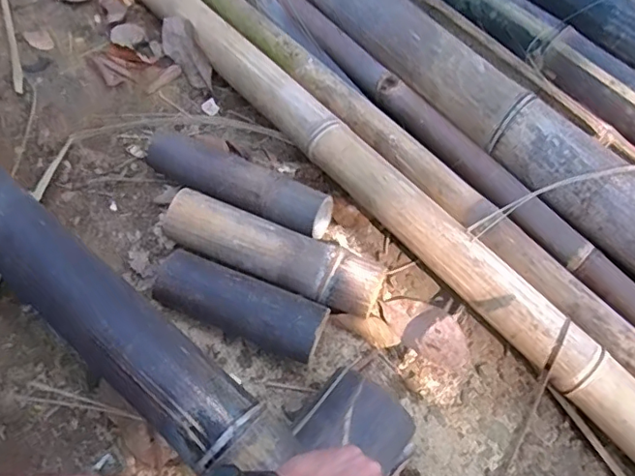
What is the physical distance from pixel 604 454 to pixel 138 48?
781 mm

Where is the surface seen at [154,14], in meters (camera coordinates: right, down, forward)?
(-0.248, -0.340, 0.826)

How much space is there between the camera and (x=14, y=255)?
1.532 ft

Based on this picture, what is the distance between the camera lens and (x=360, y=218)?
69.6 centimetres

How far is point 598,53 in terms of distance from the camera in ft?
2.372

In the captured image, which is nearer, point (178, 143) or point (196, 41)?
point (178, 143)

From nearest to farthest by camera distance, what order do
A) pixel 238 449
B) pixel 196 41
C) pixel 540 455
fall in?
pixel 238 449 < pixel 540 455 < pixel 196 41

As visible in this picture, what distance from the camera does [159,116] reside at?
2.405ft

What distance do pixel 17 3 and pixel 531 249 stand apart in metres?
0.827

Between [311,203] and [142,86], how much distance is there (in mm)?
322

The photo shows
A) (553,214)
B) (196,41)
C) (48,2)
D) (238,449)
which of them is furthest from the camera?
(48,2)

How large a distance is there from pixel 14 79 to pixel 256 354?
1.646ft

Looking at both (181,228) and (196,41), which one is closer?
(181,228)

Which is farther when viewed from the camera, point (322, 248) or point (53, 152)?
point (53, 152)

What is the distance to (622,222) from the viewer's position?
0.613 metres

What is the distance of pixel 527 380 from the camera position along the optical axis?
0.595 m

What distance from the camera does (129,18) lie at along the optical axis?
32.50 inches

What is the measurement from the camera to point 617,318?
55.8 cm

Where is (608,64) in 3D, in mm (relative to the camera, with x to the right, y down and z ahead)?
(382, -228, 713)

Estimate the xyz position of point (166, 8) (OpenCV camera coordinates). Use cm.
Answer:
(-21.8, -33.1, 78.0)

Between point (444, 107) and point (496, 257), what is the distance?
0.232 m

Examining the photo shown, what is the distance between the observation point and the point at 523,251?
0.592 m

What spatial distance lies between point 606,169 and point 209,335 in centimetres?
48.6
